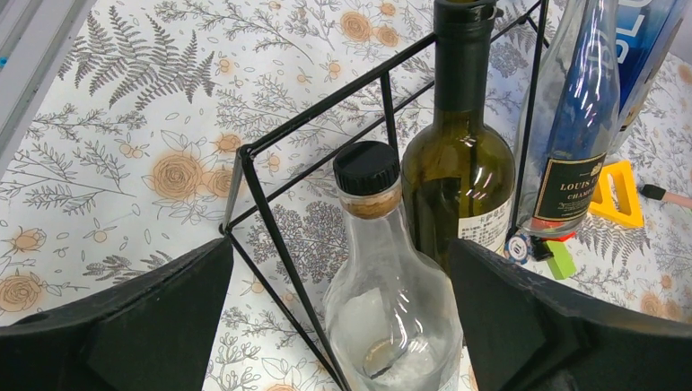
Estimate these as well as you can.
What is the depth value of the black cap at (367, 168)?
It's about 16.2 centimetres away.
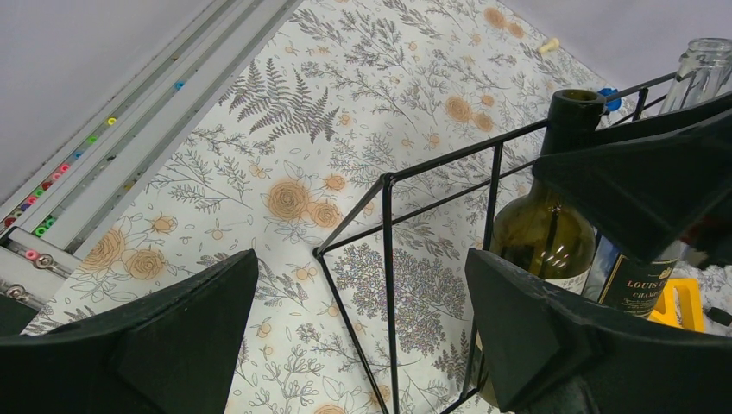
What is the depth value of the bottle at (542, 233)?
It's about 25.6 centimetres away.
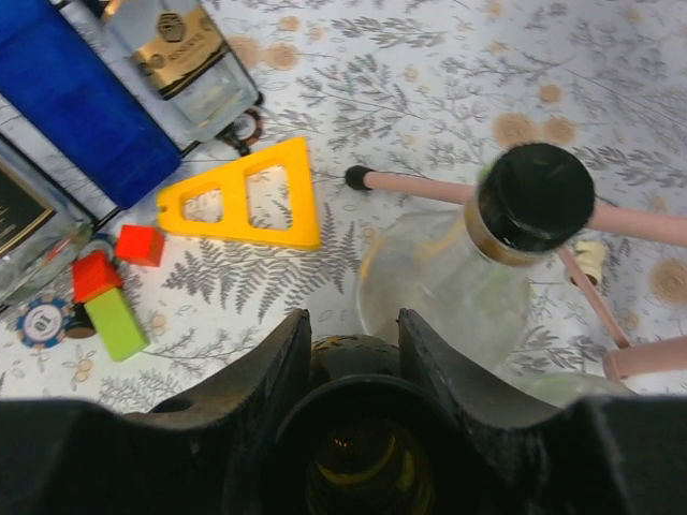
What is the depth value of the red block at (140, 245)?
It's about 35.2 centimetres away.
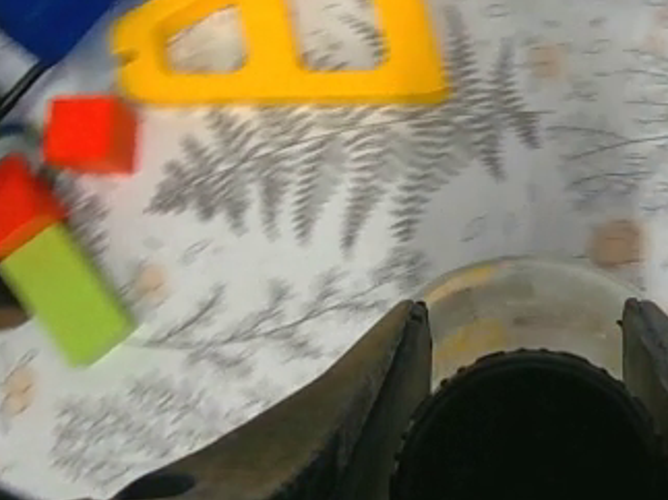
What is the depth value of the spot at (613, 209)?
It's about 33.7 centimetres away.
